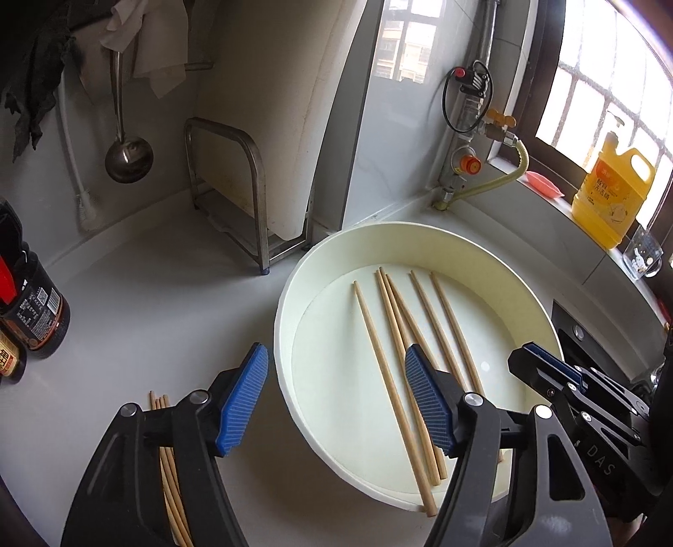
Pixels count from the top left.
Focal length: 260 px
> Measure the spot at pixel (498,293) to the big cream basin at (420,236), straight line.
approx. 12.7 centimeters
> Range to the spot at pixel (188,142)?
approx. 30.2 centimeters
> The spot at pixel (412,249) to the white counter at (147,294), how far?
approx. 34.3 centimeters
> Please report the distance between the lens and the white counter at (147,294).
approx. 26.4 centimeters
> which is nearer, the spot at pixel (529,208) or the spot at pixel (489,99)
the spot at pixel (489,99)
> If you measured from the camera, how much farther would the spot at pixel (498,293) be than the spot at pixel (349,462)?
approx. 12.0 centimeters
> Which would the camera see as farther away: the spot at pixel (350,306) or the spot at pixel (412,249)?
the spot at pixel (412,249)
